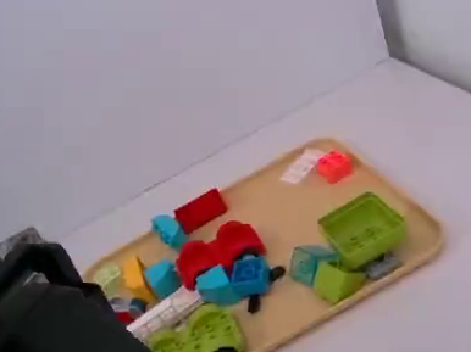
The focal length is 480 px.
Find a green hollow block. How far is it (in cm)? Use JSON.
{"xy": [334, 283], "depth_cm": 42.7}
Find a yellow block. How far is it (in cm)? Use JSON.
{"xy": [134, 268], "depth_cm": 55.2}
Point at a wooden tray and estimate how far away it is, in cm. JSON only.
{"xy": [283, 211], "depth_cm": 57.1}
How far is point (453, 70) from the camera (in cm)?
66.3
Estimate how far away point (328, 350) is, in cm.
40.9
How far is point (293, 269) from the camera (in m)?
0.478
